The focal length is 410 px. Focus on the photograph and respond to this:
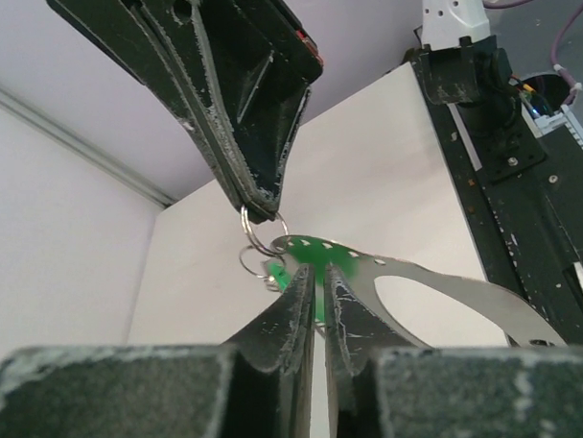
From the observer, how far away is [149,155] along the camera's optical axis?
39.31 inches

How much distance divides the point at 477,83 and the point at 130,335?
782 millimetres

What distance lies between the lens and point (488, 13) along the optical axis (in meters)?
0.67

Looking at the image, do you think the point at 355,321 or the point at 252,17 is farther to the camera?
the point at 252,17

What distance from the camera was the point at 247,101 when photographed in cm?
17.1

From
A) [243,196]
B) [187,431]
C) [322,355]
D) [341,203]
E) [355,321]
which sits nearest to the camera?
[187,431]

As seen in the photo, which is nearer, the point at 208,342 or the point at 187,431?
the point at 187,431

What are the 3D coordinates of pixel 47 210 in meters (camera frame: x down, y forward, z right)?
(-0.016, 0.853, -0.482)

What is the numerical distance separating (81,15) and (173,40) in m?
0.04

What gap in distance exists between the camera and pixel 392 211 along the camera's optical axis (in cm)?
59.1

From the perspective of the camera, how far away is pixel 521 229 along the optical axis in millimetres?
450

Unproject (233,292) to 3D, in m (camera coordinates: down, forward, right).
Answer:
(0.128, 0.727, -0.099)

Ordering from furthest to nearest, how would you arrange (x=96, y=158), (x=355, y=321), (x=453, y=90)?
(x=96, y=158) > (x=453, y=90) > (x=355, y=321)

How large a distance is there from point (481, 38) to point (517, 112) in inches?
5.04

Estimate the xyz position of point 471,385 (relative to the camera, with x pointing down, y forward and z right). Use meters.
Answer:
(0.013, 0.031, 0.014)

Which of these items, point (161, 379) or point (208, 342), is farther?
point (208, 342)

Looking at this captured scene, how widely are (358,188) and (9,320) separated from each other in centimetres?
62.0

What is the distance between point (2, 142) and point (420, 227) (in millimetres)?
804

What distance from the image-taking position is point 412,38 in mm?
779

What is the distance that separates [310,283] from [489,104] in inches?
18.46

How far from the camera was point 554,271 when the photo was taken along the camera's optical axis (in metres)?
0.41

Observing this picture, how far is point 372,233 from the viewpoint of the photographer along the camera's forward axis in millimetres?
593

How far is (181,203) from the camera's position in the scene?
101.9 centimetres
